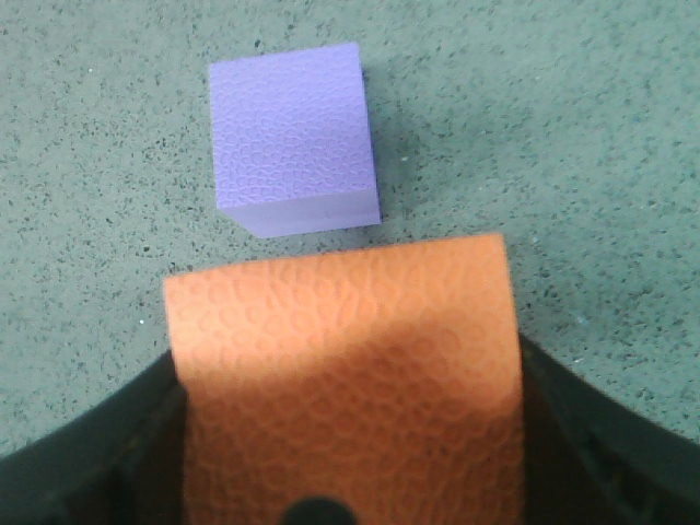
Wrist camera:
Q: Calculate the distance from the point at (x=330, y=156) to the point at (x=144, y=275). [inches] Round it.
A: Around 5 inches, point to point.
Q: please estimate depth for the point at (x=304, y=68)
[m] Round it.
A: It's about 0.21 meters away.
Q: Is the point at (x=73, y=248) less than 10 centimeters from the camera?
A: No.
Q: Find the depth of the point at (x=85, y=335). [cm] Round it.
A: Around 26 centimeters.
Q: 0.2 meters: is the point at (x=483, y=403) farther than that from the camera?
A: No.
